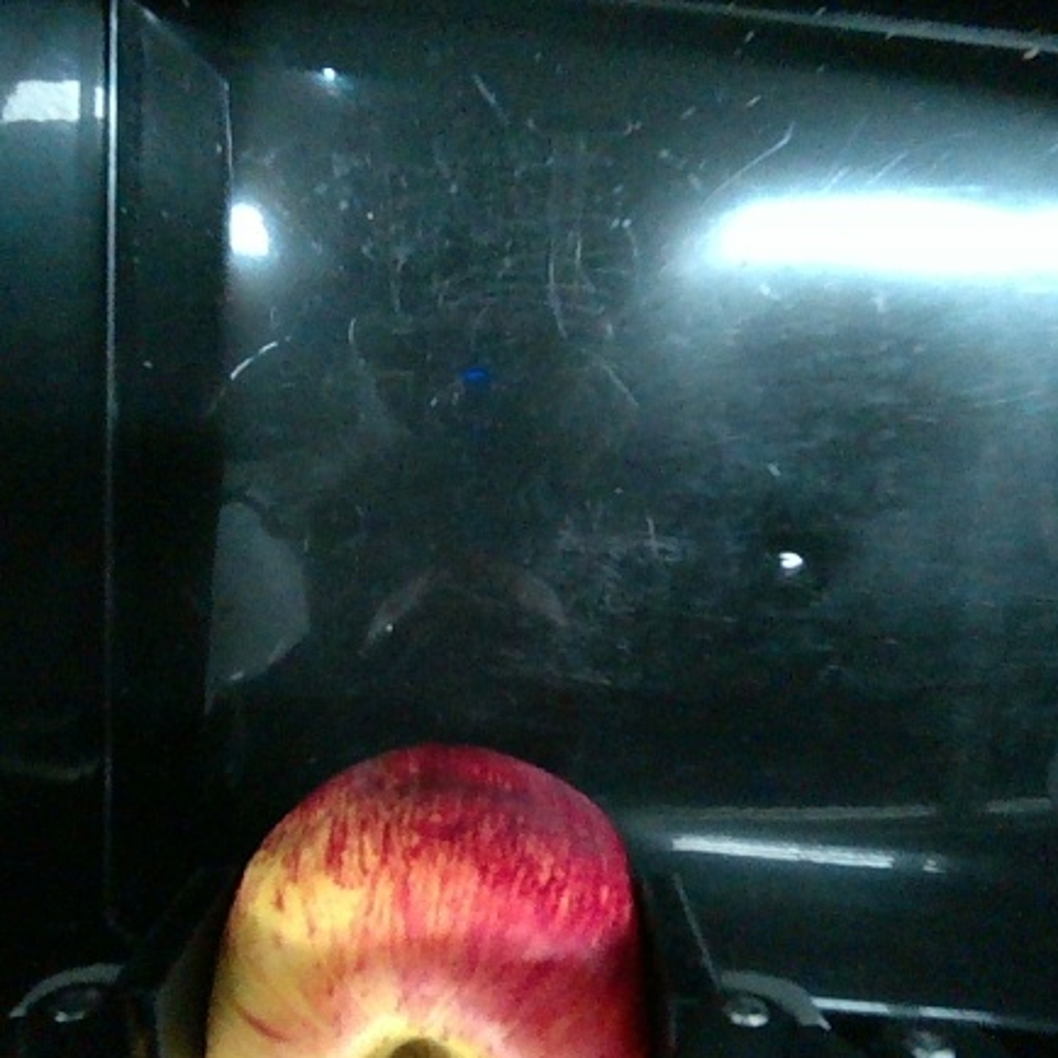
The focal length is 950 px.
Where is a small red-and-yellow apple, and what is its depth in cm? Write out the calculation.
Location: (425, 964)
Edges: (220, 954), (639, 954)
Span in the image = 639 - 220 = 419 px
True span ≈ 5.9 cm
Distance = focal length · true span / span in the image = 950 · 5.9 / 419 = 13.4 cm
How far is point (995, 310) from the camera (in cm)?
19.2
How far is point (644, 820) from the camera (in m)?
0.22
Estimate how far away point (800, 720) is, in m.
0.21
